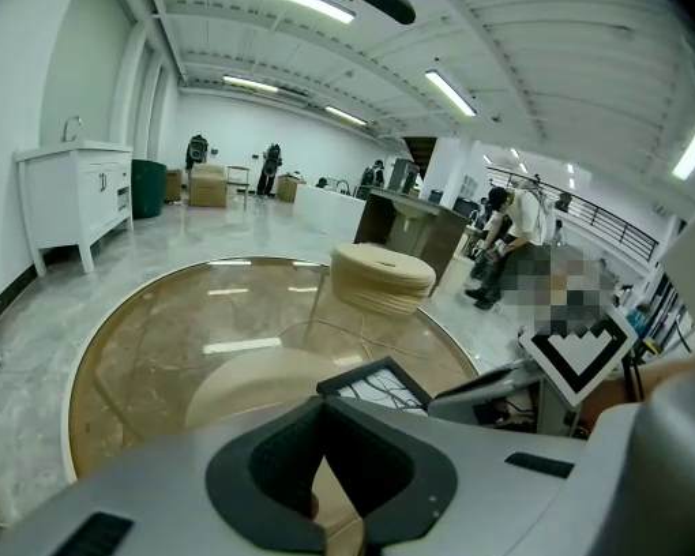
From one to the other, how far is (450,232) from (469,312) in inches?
35.54

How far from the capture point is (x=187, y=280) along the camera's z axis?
0.343m

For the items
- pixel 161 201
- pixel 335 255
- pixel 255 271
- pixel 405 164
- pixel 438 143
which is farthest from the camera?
pixel 405 164

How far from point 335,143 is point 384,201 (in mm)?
5051

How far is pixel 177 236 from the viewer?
1.558 metres

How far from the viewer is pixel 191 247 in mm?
1432

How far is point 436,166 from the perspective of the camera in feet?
16.194

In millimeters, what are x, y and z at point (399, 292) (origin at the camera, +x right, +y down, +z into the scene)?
(99, 26, 384)

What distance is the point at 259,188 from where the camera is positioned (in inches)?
190.11

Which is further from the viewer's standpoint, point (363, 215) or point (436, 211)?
point (363, 215)

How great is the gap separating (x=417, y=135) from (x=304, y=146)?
3.101 meters

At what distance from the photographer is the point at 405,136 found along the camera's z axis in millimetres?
5343

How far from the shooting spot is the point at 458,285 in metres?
2.238

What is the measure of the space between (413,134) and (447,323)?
18.081 ft

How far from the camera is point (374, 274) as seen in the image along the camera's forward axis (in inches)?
14.01

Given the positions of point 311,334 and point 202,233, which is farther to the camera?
point 202,233

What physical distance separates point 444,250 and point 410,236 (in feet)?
1.426

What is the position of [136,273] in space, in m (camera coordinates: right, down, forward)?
(-1.311, -0.066, 0.910)

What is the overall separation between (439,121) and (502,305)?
413.6 cm

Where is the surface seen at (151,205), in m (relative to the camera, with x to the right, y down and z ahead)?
(-2.273, -0.945, 1.765)

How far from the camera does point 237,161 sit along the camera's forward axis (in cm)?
480.8

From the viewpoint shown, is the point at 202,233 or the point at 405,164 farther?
the point at 405,164

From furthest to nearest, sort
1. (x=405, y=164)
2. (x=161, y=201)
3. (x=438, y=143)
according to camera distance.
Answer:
(x=405, y=164) → (x=438, y=143) → (x=161, y=201)
